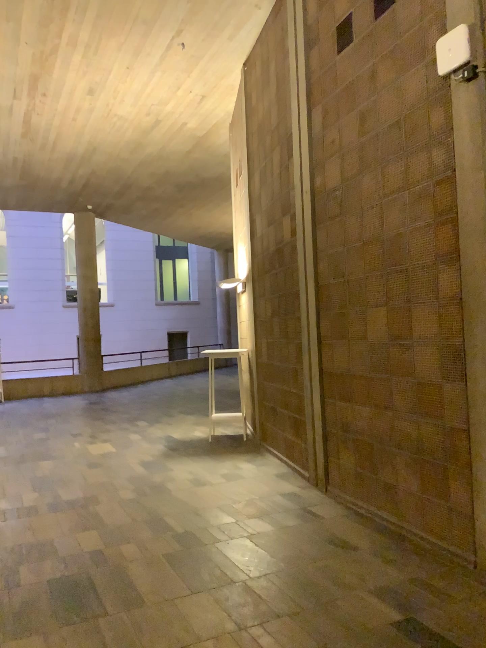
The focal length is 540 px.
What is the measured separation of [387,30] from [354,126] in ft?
2.22

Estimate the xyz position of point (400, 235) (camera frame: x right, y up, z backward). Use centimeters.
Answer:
(108, 55, -367)

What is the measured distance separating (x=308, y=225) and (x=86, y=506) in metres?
3.10

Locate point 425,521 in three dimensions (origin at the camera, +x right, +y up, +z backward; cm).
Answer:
(119, -133, -349)

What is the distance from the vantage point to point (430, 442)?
345 cm

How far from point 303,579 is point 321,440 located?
5.87 feet

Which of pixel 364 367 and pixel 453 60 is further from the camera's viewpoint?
pixel 364 367

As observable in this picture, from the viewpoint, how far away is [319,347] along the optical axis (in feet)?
15.6

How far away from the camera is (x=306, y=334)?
495 centimetres

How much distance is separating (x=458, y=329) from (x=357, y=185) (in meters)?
1.48

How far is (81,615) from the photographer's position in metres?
2.77

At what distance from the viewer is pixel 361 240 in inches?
161

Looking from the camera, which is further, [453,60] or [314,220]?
[314,220]

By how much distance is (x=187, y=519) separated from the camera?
4090 mm

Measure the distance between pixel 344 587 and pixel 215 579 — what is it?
2.40 ft

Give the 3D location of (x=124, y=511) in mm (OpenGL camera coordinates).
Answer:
(-940, -1550, -4297)

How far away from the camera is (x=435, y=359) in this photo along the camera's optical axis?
3387 millimetres

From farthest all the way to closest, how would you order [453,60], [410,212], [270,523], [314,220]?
1. [314,220]
2. [270,523]
3. [410,212]
4. [453,60]

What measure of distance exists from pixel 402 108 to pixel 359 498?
2865 mm

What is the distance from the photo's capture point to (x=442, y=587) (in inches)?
114

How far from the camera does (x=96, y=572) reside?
3.24 m

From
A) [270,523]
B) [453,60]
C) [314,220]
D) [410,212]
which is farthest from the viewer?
[314,220]
